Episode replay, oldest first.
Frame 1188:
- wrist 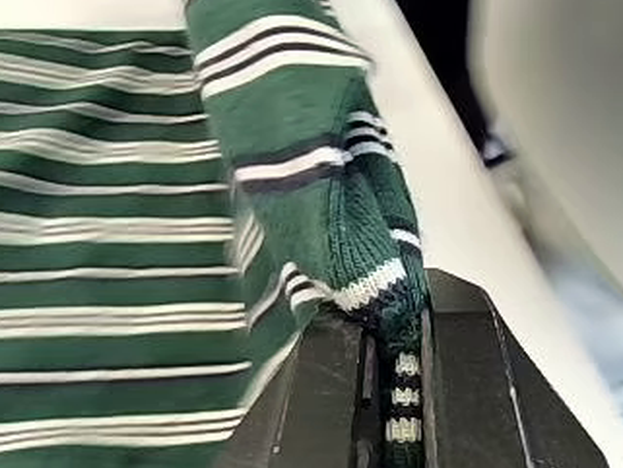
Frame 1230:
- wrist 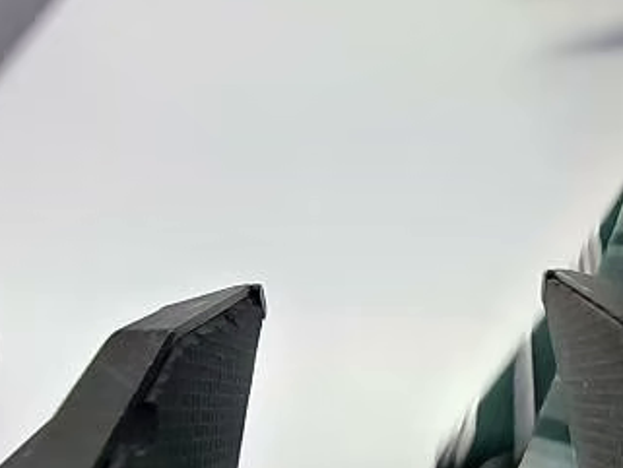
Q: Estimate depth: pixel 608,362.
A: 70 millimetres.
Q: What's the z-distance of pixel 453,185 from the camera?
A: 253 millimetres.
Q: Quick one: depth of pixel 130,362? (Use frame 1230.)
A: 71 millimetres.
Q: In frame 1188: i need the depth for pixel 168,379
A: 208 millimetres.
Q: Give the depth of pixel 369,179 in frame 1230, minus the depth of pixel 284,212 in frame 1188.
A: 190 millimetres.
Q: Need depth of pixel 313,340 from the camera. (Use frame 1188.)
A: 74 millimetres.
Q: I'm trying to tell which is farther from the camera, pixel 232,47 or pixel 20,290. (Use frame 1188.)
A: Pixel 20,290.
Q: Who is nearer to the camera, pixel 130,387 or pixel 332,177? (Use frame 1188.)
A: Pixel 332,177.
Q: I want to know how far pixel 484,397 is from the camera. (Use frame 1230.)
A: 195 millimetres.
